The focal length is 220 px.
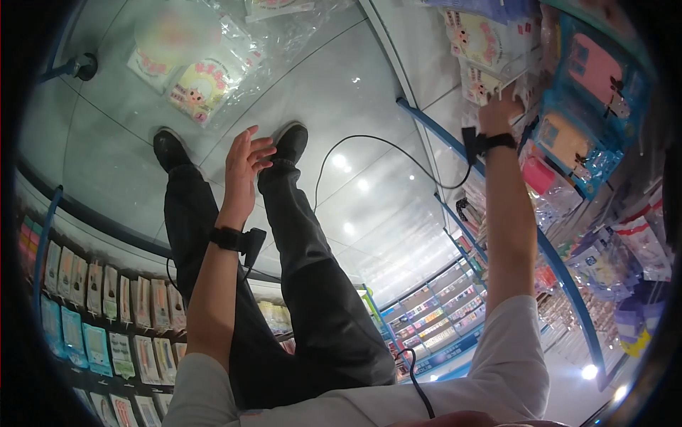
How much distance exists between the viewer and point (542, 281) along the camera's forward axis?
73.9 centimetres

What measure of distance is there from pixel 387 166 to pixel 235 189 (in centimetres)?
94.9

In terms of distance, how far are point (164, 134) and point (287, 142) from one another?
1.410 feet

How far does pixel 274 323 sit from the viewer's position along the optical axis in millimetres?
1188

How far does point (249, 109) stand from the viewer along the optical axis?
1.960 ft

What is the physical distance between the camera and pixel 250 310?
41.2 centimetres

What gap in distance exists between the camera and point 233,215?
328 millimetres

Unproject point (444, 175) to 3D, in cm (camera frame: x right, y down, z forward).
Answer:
(57.5, -14.5, 121.4)

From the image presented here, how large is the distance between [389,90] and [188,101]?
0.716 meters

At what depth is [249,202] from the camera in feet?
1.180

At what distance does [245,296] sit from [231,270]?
156 millimetres

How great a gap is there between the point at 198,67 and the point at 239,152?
1.068 feet

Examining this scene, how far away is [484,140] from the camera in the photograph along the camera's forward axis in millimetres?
325

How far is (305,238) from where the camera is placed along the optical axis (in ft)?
1.645

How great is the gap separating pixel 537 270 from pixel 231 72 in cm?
155.9

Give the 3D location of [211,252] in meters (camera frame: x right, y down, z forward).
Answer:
(-0.224, 0.087, 0.301)

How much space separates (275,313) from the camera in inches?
49.49

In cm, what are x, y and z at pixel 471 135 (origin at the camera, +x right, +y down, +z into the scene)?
(21.9, -11.4, 33.3)

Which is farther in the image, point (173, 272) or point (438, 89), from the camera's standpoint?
point (438, 89)
